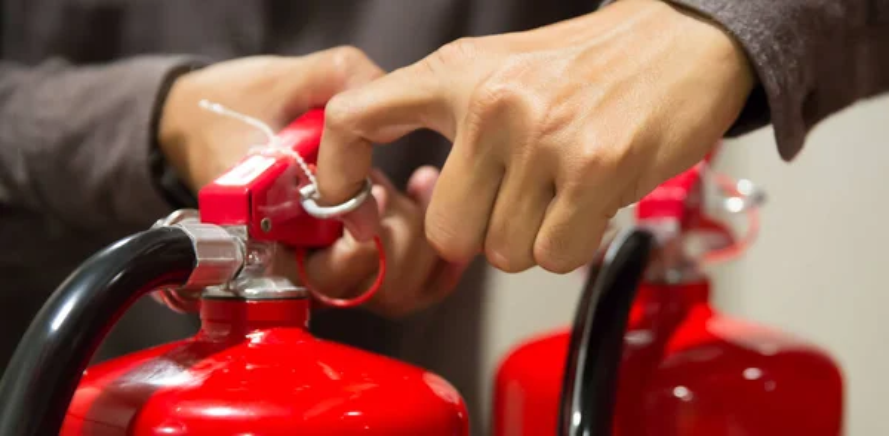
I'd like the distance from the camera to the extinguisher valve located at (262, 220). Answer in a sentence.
It's roughly 21.3 inches from the lens.

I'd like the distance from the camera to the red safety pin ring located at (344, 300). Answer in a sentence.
It's roughly 24.4 inches from the lens.

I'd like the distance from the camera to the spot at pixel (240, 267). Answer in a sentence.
It's roughly 20.9 inches from the lens.

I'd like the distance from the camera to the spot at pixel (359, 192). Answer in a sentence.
It's roughly 22.1 inches from the lens.

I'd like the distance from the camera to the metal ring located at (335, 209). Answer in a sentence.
It's roughly 21.9 inches from the lens.

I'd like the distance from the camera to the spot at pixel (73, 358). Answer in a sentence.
It's roughly 18.6 inches from the lens.

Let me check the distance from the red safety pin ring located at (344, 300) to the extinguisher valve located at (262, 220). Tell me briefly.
roughly 3.4 inches

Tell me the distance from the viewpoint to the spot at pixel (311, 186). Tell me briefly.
About 22.2 inches.

